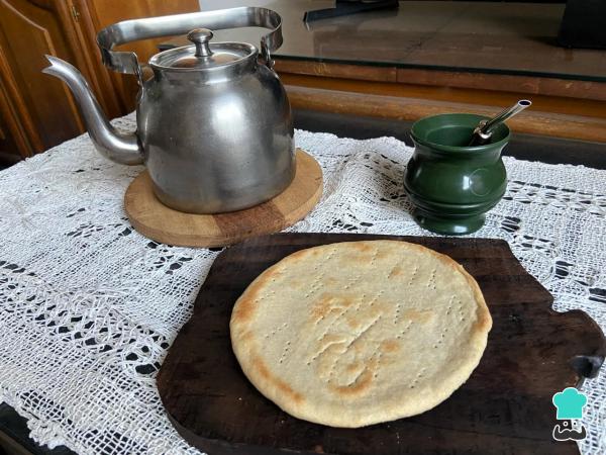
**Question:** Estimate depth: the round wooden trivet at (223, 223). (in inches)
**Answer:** approximately 26.9 in

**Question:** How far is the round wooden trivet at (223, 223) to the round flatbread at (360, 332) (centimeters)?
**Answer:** approximately 20.7 cm

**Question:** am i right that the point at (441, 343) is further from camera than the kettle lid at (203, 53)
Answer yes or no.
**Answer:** no

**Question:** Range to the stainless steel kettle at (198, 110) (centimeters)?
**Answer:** approximately 63.9 cm

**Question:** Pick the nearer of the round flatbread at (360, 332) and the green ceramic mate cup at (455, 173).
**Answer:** the round flatbread

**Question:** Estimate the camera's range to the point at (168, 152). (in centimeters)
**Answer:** approximately 65.4 cm

